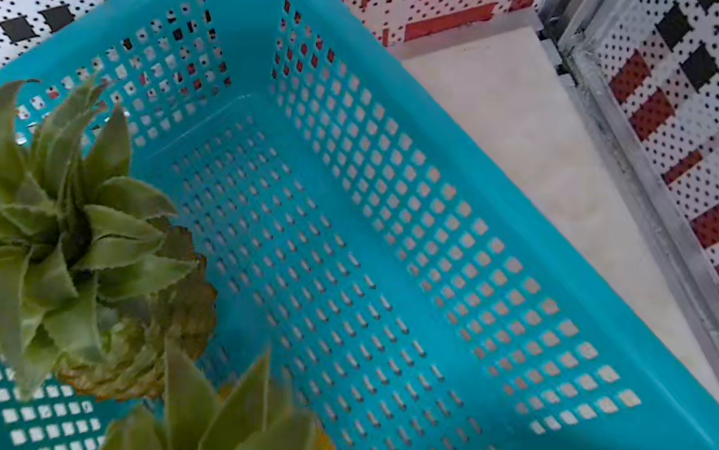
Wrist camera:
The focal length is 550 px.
As seen in the photo, which lies farther from the camera: point 419,351 or point 708,293? Reply in plain English.
Point 708,293 is the farther one.
Point 121,211: more than 0.07 metres from the lens or not? Write 1 for yes and 0 for no.
1
Is point 403,286 or point 145,337 the nearer one? Reply in plain English.
Looks like point 145,337.
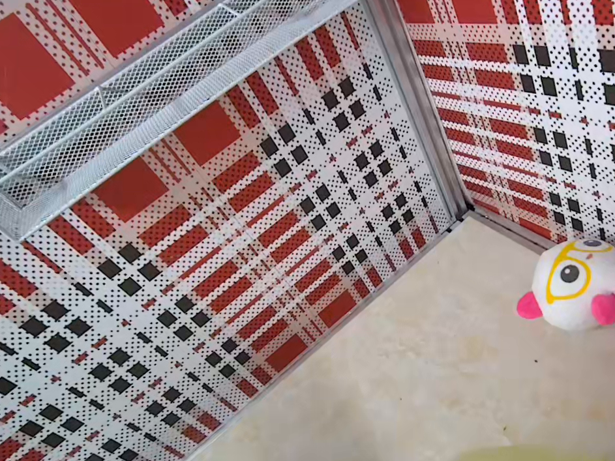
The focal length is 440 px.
As seen in the photo, which lies farther from the camera: point 405,383 or point 119,306? Reply in plain English.
Point 119,306 is the farther one.
Point 128,122: more than 0.27 metres from the lens or not? Write 1 for yes and 0 for no.
1
Is point 210,412 or point 109,255 the nearer one? Reply in plain English.
Looks like point 109,255.
